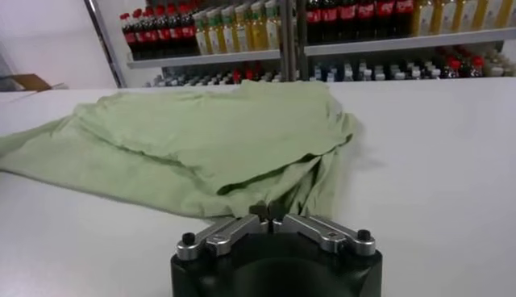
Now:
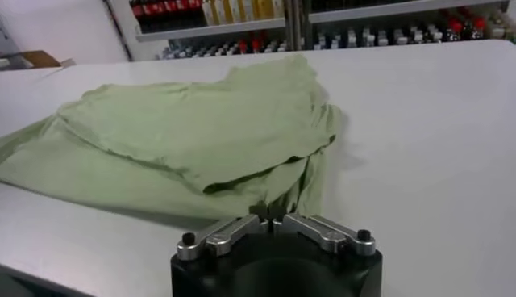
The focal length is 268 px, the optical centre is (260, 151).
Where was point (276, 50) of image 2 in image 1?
[270, 81]
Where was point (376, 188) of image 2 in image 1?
[401, 283]
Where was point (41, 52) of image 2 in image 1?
[33, 75]
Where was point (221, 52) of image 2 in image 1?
[214, 82]
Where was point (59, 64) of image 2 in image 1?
[50, 87]
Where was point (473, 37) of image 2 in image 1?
[472, 75]
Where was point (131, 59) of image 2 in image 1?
[120, 85]
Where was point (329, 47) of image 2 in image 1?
[325, 80]
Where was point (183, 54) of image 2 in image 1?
[175, 82]
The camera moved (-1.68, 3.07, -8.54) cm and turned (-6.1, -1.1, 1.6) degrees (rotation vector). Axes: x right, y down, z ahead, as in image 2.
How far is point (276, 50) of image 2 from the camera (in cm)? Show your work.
Same point in image 1: (270, 81)
Lens distortion: small
Without the rotation = (270, 81) rotated by (6.1, 1.1, -1.6) degrees = (273, 49)
Shift in x = 273 - 276 = -3 px, too small to triangulate
Depth by eye ≈ 142.0 cm
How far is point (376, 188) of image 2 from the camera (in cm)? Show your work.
Same point in image 1: (401, 283)
Lens distortion: small
Without the rotation = (401, 283) rotated by (6.1, 1.1, -1.6) degrees = (404, 246)
Shift in y = 246 - 188 = 58 px
Pixels from centre = 246 - 151 = 95 px
Depth = (focal length * move down - pixels from centre * move ahead) / shift = (268 * 3.07 - 95 * (-8.54)) / 58 = (822.76 - (-811.3)) / 58 = 1634.06 / 58 = 28.2 cm
